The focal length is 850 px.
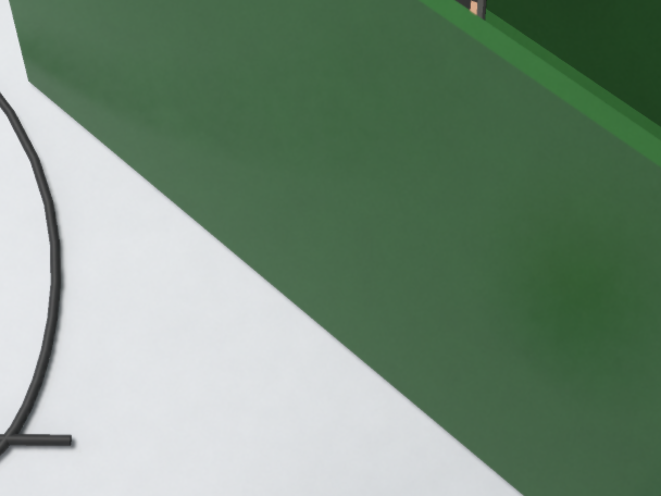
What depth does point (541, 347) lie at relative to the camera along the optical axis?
0.32 m

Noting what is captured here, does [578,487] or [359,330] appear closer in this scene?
[578,487]

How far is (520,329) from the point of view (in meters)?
0.32

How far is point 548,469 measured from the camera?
371 mm

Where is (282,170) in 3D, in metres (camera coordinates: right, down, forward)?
(-0.020, -0.033, 0.360)

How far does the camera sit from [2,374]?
40.0cm

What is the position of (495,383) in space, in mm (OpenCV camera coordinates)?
(69, 56, 355)

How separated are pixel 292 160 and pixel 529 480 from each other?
18.2cm

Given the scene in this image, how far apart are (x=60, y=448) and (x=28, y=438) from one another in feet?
0.05

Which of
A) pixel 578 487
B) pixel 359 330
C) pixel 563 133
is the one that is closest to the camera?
pixel 563 133

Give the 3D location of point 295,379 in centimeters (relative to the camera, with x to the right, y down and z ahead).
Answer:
(-1.7, 6.4, 41.9)

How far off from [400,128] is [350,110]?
2.2 centimetres

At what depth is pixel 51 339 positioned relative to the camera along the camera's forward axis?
1.337 feet

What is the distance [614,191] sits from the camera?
0.799 feet

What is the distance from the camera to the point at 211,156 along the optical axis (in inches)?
15.55

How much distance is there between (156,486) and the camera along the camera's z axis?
0.38 metres

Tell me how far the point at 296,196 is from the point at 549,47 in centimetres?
26.5

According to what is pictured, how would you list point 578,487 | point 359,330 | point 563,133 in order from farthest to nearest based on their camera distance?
point 359,330 > point 578,487 > point 563,133

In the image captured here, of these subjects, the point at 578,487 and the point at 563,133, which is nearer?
the point at 563,133

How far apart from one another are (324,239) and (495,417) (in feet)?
0.35

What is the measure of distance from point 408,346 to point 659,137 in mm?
248

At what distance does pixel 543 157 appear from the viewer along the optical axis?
0.25m
